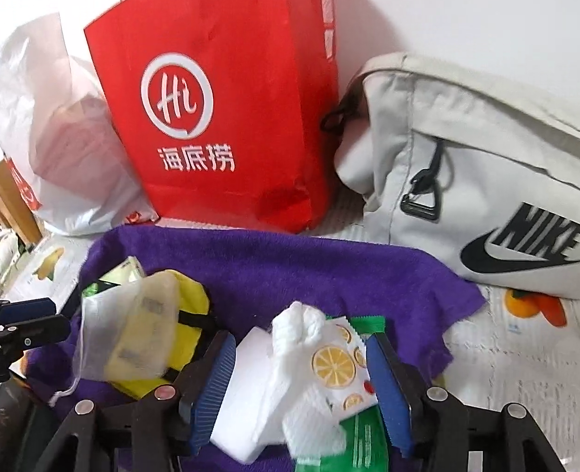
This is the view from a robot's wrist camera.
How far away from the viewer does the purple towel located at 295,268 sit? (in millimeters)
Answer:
I'd estimate 245 mm.
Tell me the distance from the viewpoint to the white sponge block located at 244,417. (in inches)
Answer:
Estimated at 5.5 in.
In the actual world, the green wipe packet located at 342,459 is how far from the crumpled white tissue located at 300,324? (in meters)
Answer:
~0.085 m
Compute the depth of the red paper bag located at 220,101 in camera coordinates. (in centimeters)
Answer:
Roughly 21.1 cm from the viewpoint.
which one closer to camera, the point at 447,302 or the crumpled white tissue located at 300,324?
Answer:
The crumpled white tissue located at 300,324 is the nearer one.
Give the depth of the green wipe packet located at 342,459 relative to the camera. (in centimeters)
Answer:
I'd say 12.3 cm.
